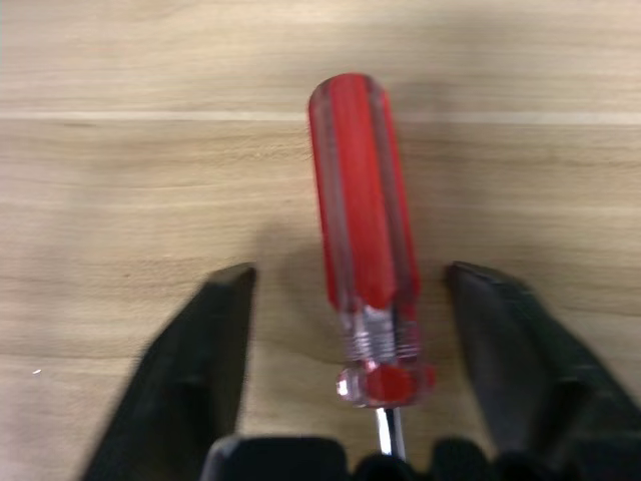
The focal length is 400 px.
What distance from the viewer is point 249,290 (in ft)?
0.335

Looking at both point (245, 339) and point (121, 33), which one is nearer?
point (245, 339)

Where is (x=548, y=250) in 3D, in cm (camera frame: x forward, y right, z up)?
(11.0, 6.4, -0.2)

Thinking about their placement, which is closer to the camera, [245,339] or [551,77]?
[245,339]

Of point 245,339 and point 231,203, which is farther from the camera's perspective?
point 231,203

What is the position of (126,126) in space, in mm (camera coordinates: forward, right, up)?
(136, -67, 40)

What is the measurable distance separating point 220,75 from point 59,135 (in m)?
0.061

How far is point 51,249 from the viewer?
0.126 metres

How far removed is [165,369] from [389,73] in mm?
110

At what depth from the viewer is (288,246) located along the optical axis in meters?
0.117

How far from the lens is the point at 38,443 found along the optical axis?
0.111m

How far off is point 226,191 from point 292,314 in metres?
0.044

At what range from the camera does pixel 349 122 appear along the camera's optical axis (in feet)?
0.329

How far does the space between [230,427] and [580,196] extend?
0.365 feet

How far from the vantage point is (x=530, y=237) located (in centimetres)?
11.1

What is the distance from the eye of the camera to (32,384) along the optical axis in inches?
4.53

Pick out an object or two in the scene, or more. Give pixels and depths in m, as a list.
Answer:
- slim red-handled screwdriver [366, 230]: 0.094 m

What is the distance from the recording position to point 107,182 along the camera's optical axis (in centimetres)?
13.0
